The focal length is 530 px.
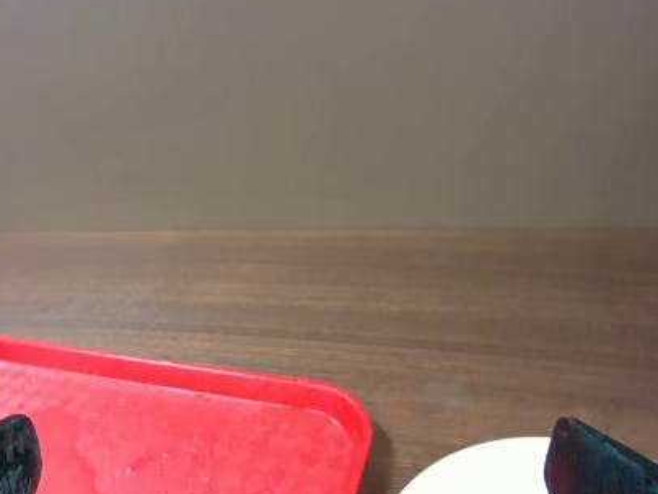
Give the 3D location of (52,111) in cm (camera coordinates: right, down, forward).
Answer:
(-35.9, -17.6, 66.1)

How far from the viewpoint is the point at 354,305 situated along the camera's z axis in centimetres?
48.8

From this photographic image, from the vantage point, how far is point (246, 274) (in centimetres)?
56.1

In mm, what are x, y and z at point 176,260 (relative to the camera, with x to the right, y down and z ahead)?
(-180, 15, 612)

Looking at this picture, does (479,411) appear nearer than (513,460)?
No

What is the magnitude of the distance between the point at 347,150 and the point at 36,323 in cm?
37.8

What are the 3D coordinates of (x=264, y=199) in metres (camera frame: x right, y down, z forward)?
(-0.081, -0.059, 0.657)

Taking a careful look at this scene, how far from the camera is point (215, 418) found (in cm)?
36.2

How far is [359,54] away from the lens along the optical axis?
557 mm

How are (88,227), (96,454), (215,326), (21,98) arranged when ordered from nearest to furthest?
(96,454) → (215,326) → (21,98) → (88,227)

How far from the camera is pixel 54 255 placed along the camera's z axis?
66.0cm

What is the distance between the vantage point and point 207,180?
2.170 ft

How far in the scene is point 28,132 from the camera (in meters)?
0.685

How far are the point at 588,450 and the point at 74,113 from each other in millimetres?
710

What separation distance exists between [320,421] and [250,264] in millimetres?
261

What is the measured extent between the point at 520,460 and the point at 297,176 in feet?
1.393

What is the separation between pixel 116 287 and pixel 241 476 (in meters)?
0.318

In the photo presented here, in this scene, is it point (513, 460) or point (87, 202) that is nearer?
point (513, 460)

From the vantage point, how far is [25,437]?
8.7 centimetres

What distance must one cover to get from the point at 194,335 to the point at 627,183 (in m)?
0.462

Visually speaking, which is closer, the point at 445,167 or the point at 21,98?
the point at 445,167

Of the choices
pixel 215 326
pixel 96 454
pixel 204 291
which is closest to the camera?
pixel 96 454

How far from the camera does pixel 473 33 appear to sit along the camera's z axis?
0.528 meters
